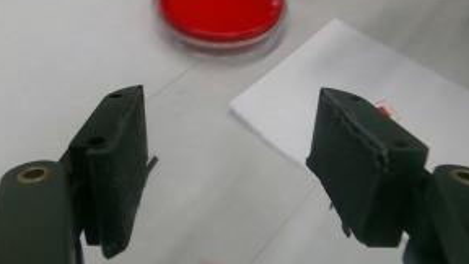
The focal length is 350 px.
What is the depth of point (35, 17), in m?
0.21
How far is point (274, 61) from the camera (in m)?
0.20
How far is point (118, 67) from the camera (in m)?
0.20
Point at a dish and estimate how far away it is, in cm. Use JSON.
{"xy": [220, 0], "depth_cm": 20.7}
